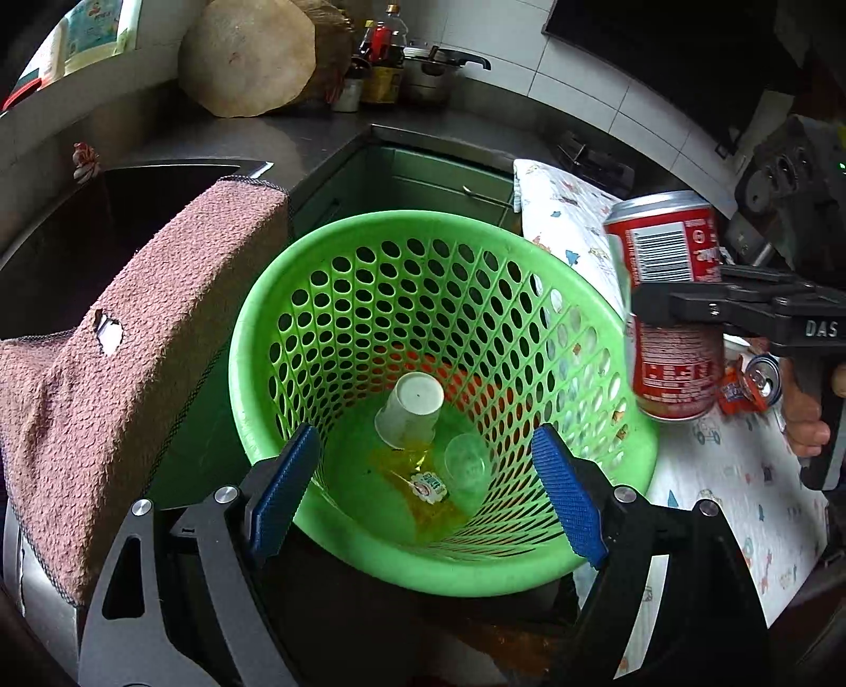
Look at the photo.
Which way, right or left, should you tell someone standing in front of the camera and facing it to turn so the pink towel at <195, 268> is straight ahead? Right.
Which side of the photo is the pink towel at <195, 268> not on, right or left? Right.
